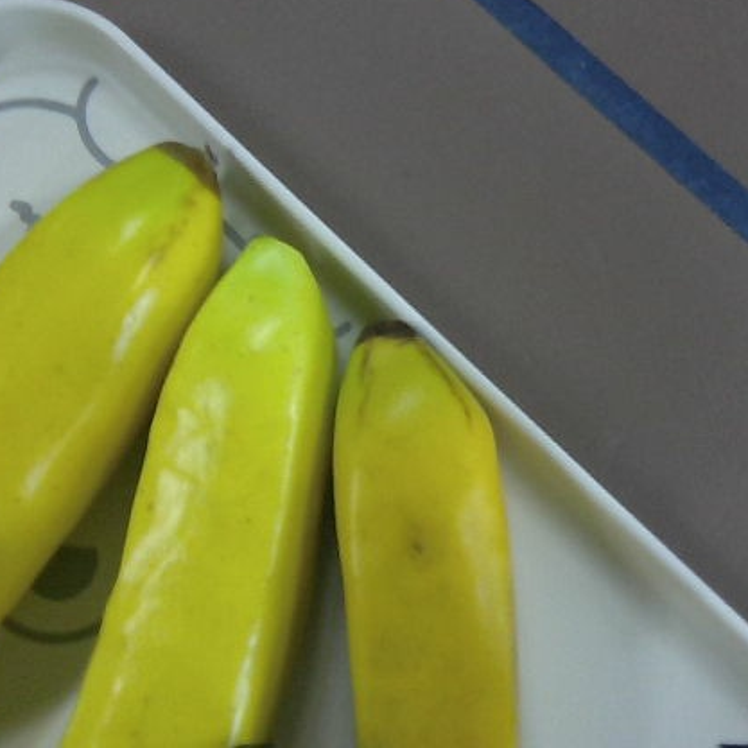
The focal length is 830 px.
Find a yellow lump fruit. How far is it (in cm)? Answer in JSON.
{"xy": [214, 578], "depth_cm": 14.8}
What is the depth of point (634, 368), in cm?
19.0
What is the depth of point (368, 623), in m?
0.149
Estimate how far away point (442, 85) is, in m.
0.199
